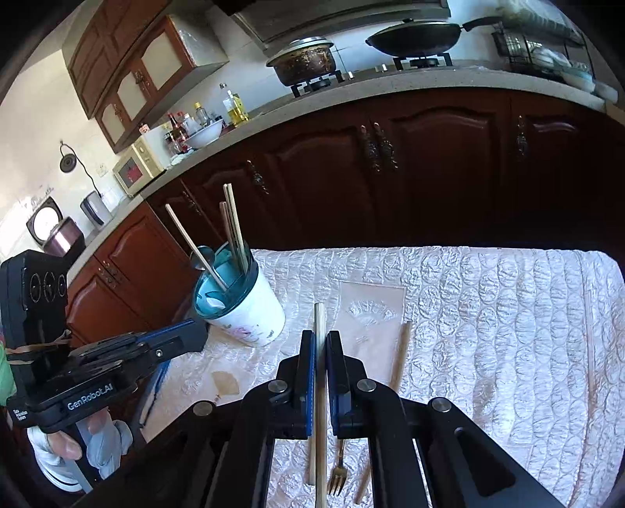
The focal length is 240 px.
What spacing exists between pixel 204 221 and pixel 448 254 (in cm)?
104.4

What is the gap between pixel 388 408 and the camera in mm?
68

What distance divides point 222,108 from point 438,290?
50.99 inches

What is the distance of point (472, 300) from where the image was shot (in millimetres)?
265

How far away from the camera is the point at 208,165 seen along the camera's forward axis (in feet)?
2.561

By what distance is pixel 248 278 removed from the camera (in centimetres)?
31.1

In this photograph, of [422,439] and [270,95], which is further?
[270,95]

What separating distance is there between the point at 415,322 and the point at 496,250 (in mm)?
157

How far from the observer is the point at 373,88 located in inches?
17.25

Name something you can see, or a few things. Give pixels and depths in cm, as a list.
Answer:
- cup [249, 317]: 31.9 cm
- pale chopstick [320, 317]: 13.1 cm

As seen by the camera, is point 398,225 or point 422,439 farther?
point 398,225

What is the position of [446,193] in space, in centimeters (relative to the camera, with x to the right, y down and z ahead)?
(38.8, -24.9, 60.3)

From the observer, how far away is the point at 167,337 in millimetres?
139

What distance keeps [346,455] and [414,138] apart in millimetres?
684

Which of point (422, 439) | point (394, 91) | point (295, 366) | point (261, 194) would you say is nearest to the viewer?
point (422, 439)

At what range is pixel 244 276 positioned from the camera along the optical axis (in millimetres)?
361

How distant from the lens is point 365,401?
0.243 ft

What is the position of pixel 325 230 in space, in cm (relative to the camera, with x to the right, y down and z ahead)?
(3.9, -17.4, 87.9)
